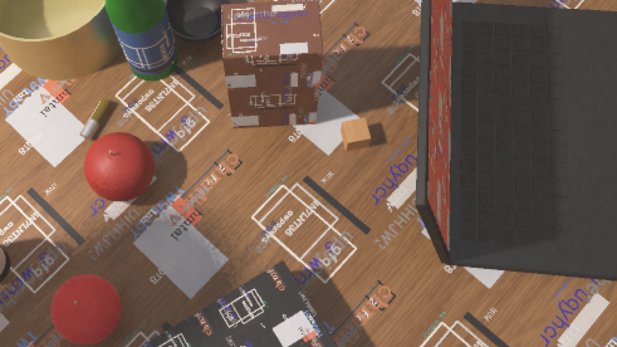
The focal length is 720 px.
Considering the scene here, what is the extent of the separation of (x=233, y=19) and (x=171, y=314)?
31.0 cm

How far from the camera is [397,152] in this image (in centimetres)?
81.4

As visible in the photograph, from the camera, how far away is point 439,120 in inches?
27.37

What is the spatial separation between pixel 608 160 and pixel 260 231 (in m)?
0.381

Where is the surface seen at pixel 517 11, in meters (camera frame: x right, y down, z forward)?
(0.241, -0.188, 0.867)

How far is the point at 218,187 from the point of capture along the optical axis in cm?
79.3

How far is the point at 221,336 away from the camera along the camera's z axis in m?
0.683

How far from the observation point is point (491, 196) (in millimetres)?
787

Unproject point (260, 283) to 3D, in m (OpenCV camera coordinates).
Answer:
(-0.047, 0.108, 0.702)

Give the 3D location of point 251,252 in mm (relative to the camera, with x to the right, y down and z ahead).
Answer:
(-61, 84, 769)

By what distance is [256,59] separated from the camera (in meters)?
0.671

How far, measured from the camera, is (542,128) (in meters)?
0.817

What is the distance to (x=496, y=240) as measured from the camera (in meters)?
0.772

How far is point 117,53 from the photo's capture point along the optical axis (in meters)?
0.846

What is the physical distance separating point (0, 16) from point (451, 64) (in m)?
0.543
